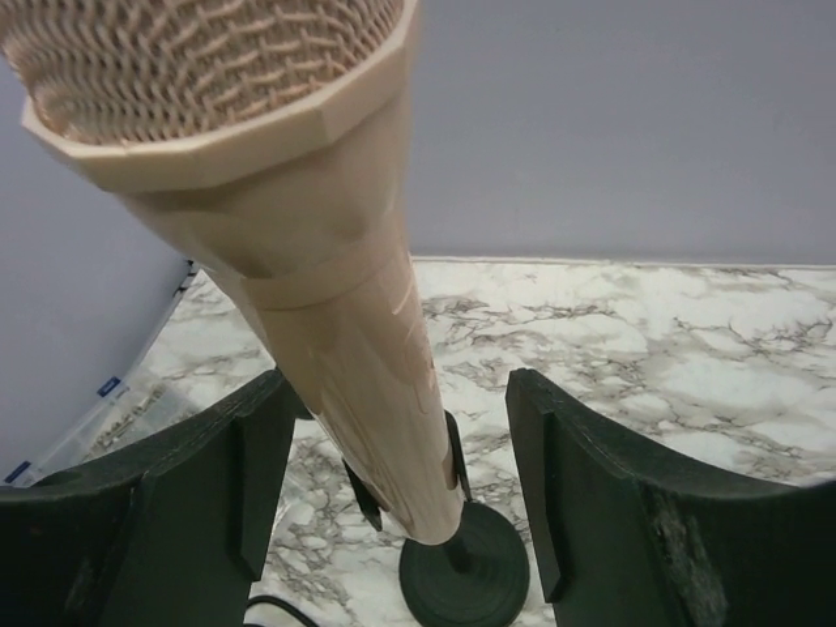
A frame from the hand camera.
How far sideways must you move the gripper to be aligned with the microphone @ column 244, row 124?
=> left by 11 mm
